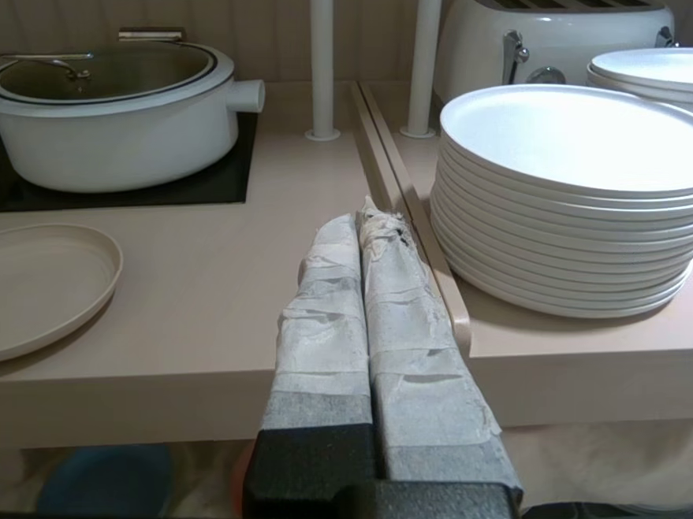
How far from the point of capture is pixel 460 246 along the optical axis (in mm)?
458

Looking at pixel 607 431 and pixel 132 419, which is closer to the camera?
pixel 132 419

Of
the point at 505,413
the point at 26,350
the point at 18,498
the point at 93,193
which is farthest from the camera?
the point at 18,498

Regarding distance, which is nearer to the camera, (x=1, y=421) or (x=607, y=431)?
(x=1, y=421)

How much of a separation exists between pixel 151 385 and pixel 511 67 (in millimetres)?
601

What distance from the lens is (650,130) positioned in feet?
1.52

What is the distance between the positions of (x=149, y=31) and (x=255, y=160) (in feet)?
1.11

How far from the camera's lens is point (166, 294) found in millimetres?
454

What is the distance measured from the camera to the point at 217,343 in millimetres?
404

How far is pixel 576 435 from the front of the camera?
63.7 cm

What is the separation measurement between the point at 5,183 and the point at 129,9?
0.39 m

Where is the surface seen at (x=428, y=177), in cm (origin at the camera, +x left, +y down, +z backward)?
(-10.4, -10.5, -65.2)

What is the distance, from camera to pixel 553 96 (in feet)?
1.75

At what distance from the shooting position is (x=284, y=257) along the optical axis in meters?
0.51

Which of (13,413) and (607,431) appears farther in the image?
(607,431)

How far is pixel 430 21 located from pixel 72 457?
0.83 m

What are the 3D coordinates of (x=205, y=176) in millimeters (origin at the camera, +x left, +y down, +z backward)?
(184, -109, -648)

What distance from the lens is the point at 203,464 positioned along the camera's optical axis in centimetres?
76.1

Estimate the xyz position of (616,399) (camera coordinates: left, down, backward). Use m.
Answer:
(-0.226, 0.118, -0.438)

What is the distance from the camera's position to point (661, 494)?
0.74 m

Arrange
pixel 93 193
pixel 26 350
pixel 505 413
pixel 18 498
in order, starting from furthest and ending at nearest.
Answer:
pixel 18 498 → pixel 93 193 → pixel 505 413 → pixel 26 350

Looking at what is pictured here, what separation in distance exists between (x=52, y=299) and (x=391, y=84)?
694 millimetres

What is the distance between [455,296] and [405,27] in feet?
2.12
